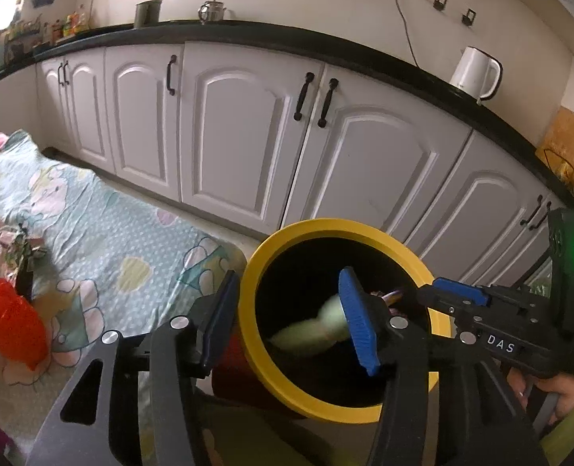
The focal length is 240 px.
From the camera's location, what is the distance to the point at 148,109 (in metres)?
0.638

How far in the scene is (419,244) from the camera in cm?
70.3

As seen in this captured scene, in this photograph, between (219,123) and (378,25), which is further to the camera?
(378,25)

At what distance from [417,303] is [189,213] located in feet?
2.855

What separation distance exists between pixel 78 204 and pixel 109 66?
0.775 m

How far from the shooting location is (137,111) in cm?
65.3

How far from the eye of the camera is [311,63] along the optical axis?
45.6 centimetres

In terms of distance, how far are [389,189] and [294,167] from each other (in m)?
0.269

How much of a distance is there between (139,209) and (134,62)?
2.273 ft

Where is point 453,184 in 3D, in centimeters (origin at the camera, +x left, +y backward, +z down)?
(-44.8, -53.9, -12.4)

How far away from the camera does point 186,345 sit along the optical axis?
7.0 cm

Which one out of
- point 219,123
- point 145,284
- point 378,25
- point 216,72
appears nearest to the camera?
point 145,284

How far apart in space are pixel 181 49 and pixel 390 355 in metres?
0.756

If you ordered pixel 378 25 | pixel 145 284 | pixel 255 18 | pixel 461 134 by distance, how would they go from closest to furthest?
pixel 145 284 < pixel 461 134 < pixel 378 25 < pixel 255 18

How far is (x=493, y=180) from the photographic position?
0.483 meters

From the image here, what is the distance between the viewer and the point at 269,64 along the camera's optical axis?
48.0cm

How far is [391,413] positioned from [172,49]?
79.0cm

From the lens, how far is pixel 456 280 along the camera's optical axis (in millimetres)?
753

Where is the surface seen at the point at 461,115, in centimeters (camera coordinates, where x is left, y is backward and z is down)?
(-40.6, -40.9, -26.4)

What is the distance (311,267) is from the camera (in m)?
0.360

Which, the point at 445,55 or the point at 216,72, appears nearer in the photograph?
the point at 216,72

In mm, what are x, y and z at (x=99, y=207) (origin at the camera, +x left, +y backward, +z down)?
(198, -202, -24)

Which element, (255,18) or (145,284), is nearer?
(145,284)
